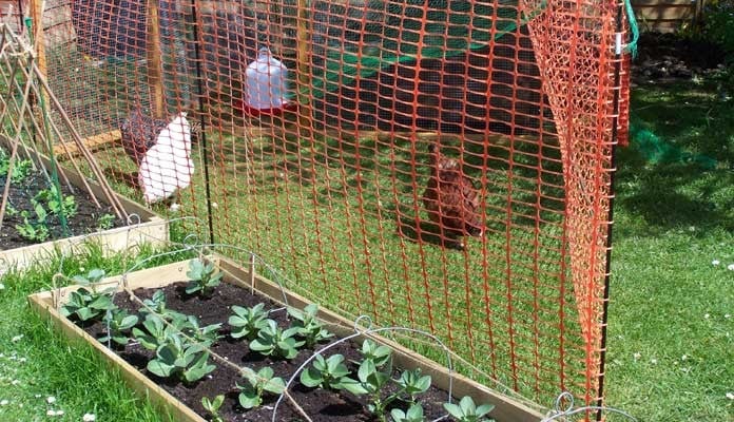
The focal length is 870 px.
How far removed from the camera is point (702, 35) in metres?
10.8

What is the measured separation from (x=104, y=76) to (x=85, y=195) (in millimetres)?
1119

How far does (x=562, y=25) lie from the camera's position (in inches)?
138

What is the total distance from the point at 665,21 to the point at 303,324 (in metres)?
9.19

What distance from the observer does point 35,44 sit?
15.9 ft

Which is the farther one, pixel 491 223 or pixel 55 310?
pixel 491 223

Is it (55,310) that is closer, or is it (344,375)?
(344,375)

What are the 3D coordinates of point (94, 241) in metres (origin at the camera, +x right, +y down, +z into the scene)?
(-1.52, 0.17, 4.86)

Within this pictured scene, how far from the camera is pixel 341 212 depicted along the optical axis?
6031 millimetres

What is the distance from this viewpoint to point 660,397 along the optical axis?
12.0 ft

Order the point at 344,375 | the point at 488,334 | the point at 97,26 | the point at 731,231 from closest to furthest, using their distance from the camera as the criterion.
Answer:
the point at 344,375 < the point at 488,334 < the point at 731,231 < the point at 97,26

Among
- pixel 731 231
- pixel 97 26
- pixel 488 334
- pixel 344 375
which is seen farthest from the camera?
pixel 97 26

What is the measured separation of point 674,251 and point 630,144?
2.33m

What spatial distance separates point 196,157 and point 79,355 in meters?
3.75

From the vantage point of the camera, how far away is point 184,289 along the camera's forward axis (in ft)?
14.4

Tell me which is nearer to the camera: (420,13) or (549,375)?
(549,375)

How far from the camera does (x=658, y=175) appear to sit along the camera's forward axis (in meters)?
6.62

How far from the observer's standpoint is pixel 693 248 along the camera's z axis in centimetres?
525

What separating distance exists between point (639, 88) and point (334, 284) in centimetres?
592

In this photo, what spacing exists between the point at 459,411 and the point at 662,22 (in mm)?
9671

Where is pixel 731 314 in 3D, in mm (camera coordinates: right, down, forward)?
(1816, 518, 4359)

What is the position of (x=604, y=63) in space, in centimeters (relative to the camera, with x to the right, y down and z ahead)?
(79, -49, 290)

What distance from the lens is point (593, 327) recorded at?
3293 millimetres
